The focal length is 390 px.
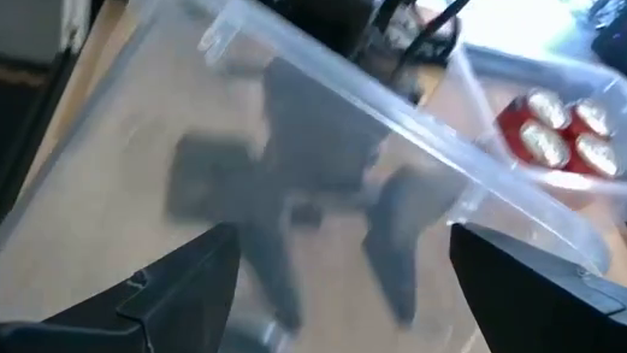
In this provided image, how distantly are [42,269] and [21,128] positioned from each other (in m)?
0.145

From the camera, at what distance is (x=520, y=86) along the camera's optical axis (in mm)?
458

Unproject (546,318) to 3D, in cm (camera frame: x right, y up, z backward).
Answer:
(4.2, -2.6, -7.0)

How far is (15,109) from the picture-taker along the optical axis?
370 millimetres

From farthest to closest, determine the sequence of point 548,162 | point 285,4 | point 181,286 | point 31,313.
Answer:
point 548,162
point 31,313
point 285,4
point 181,286

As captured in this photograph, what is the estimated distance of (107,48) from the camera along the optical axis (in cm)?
44.7

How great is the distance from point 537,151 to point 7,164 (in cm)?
45.0

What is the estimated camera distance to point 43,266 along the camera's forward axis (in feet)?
0.981

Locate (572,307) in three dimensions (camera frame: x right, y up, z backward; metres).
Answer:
(0.043, -0.022, -0.064)

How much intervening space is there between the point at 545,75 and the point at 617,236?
0.260 metres

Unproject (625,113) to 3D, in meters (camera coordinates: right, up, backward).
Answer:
(0.357, 0.071, -0.438)

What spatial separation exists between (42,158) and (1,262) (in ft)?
0.319

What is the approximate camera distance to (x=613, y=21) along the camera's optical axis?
9.034 ft

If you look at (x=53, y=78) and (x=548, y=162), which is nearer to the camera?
(x=548, y=162)

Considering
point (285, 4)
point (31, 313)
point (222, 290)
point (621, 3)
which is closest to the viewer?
point (222, 290)

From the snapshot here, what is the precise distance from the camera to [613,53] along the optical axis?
274.6 centimetres

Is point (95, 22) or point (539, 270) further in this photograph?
point (95, 22)

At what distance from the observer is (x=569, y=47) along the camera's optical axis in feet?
8.618

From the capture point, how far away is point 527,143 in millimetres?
325

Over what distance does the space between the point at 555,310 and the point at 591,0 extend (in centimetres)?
384.0

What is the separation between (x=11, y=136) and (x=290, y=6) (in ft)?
0.952

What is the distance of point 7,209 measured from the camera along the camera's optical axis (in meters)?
0.317

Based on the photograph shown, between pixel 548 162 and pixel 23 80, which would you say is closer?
pixel 548 162
